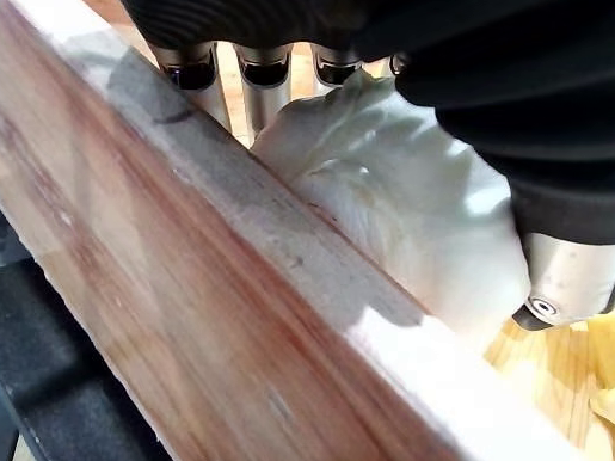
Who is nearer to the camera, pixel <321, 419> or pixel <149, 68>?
Pixel <321, 419>.
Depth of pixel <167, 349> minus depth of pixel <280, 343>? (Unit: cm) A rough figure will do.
Roughly 2 cm.
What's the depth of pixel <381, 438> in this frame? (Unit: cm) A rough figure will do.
Roughly 5 cm.
